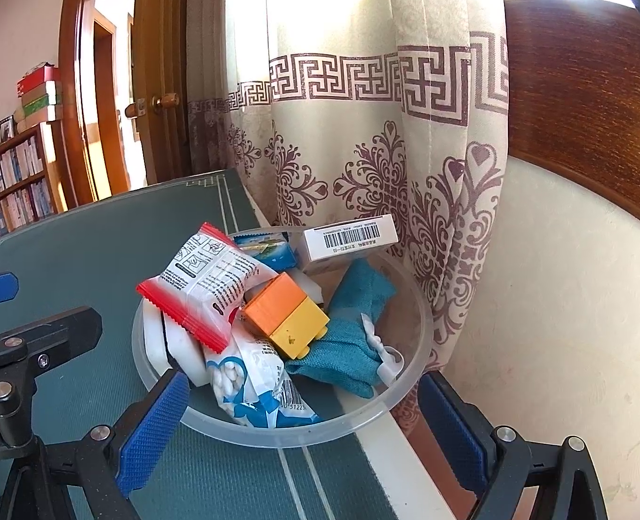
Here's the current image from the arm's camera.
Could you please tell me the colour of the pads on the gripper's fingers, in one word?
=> Blue
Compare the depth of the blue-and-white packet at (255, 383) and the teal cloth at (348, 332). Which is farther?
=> the teal cloth
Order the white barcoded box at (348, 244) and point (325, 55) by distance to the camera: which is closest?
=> the white barcoded box at (348, 244)
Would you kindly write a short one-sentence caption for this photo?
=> A robot gripper reaches toward a plastic bowl of assorted small items near a patterned curtain.
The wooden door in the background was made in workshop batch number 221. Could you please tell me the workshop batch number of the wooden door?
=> Batch number 221
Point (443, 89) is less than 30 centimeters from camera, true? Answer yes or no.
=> yes
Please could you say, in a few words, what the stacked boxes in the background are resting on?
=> On top of the bookshelf
